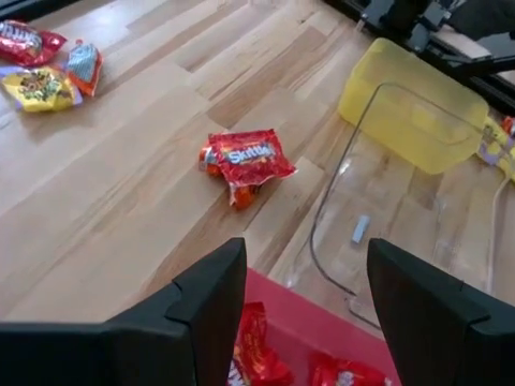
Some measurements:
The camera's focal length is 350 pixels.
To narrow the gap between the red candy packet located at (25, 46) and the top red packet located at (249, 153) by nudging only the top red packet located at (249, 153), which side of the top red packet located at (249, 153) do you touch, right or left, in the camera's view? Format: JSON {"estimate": "right"}
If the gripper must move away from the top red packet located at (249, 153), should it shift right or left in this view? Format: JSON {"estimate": "right"}
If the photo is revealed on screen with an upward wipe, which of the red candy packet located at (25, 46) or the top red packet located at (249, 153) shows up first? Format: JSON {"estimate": "the top red packet"}
